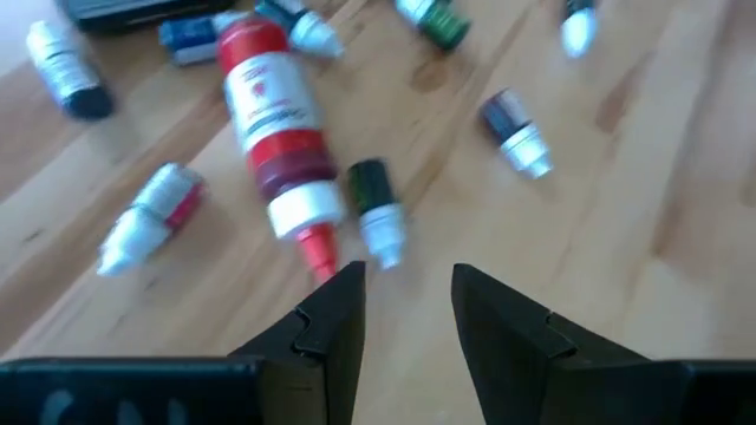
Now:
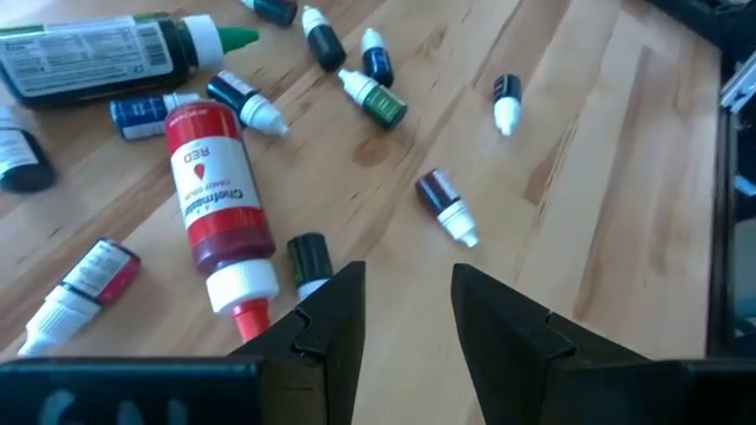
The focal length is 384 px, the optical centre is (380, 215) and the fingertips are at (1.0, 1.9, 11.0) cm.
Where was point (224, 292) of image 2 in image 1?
[288, 216]
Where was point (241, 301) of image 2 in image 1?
[306, 226]
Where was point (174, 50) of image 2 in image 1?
out of view
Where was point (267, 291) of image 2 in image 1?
[331, 215]
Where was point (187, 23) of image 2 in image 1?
out of view
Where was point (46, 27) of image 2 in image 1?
out of view
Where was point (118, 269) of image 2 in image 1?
[184, 194]
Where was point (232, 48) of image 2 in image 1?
out of view
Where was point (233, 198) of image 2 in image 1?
[294, 118]
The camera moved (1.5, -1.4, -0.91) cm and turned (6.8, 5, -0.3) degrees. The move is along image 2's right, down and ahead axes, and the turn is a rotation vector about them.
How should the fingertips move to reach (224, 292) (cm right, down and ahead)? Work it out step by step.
Same point in image 1: (288, 216)
Lens distortion: small
Corrected for the turn = (288, 216) rotated by (-6.8, -5, 0.3) degrees = (251, 262)
Shift in y = 262 - 292 = -30 px
Pixels from centre = 262 - 215 = 47 px
Depth = (focal length × move down - pixels from centre × move ahead) / shift = (384 × (-1.4) - 47 × (-0.91)) / (-30) = (-537.6 - (-42.77)) / (-30) = -494.83 / (-30) = 16.5 cm
Right of the camera = (x - centre x) × depth / focal length = (224 - 380) × 16.5 / 384 = -6.7 cm
Down from the camera = (y - centre y) × depth / focal length = (292 - 215) × 16.5 / 384 = 3.3 cm
From the fingertips = (right, down, depth) - fingertips = (-6.7, 3.3, 16.5) - (1.0, 1.9, 11.0) = (-7.7, 1.4, 5.5) cm
Between the fingers? no
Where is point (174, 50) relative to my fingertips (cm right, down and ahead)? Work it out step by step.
Same point in image 1: out of view, so can't triangulate
Depth ≈ 19.9 cm
Right of the camera ≈ -10.8 cm
Down from the camera ≈ -8.7 cm
From the fingertips = (right, down, depth) - fingertips = (-10.8, -8.7, 19.9) - (1.0, 1.9, 11.0) = (-11.8, -10.6, 8.9) cm
Between the fingers? no
